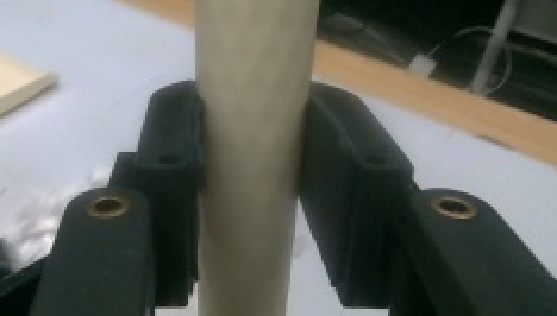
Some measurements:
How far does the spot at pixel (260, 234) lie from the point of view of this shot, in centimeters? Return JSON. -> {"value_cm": 10.2}
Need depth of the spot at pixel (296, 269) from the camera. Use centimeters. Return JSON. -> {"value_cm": 32.5}
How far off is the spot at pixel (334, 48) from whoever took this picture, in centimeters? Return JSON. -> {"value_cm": 56.7}
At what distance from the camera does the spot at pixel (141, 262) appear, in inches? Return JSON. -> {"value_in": 2.4}
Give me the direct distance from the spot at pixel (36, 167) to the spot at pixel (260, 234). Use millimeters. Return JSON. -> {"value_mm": 312}
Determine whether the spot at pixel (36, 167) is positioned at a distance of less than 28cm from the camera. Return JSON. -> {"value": false}
